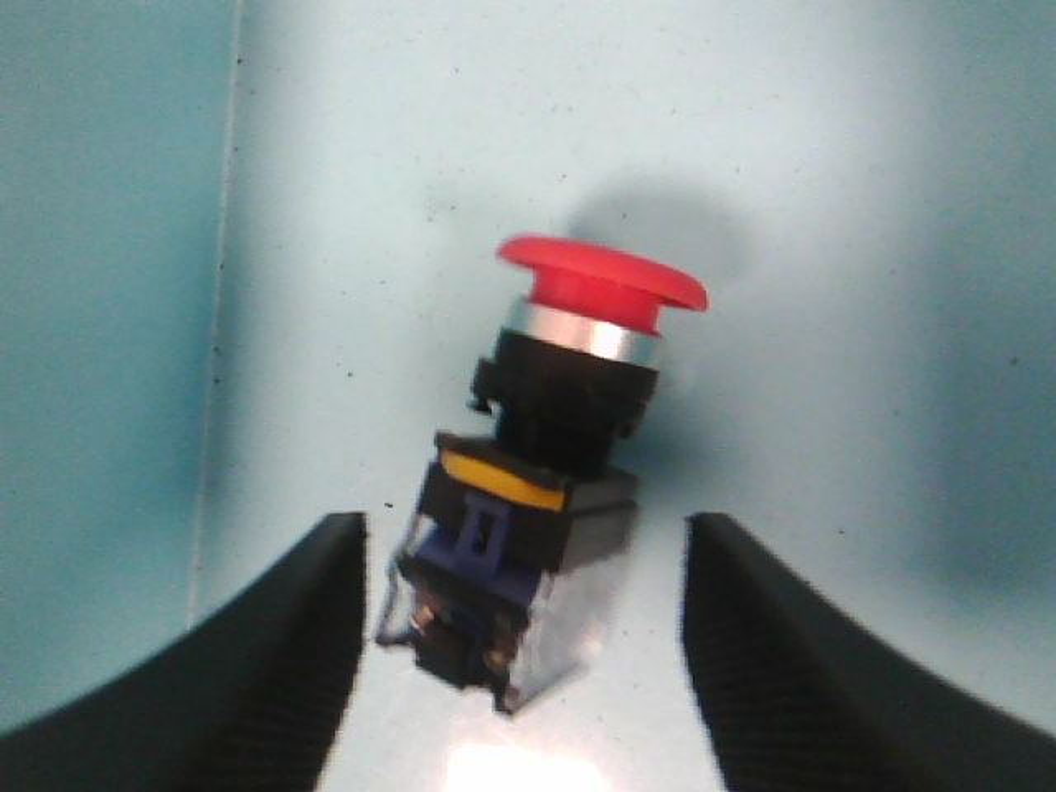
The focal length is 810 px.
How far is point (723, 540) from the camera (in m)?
0.104
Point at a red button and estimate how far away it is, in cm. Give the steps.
Pixel: (596, 281)
Edge pixels: (501, 256), (698, 309)
Apparent size = √((698 - 501)² + (309 - 256)²) = 204 px
Actual size ≈ 4.0 cm
Distance from the camera = focal length · actual size / apparent size = 810 · 4.0 / 204 = 15.9 cm
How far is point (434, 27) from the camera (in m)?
0.206
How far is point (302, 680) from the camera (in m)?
0.086
